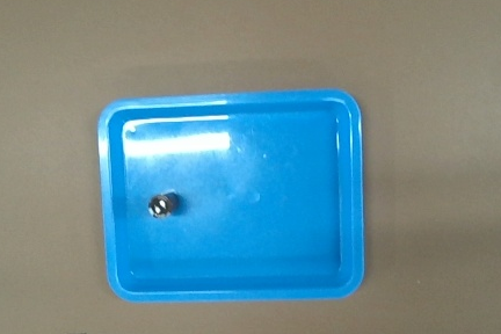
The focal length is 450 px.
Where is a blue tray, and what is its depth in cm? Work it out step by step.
Pixel: (258, 172)
Opposite edges: (102, 202), (362, 192)
Apparent span = √((362 − 102)² + (202 − 192)²) = 260 px
Physical span ≈ 33.3 cm
Distance = focal length × physical span ÷ apparent span = 450 × 33.3 ÷ 260 = 57.6 cm
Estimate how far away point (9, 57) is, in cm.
59.9
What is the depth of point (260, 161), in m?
0.593
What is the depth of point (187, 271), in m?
0.610
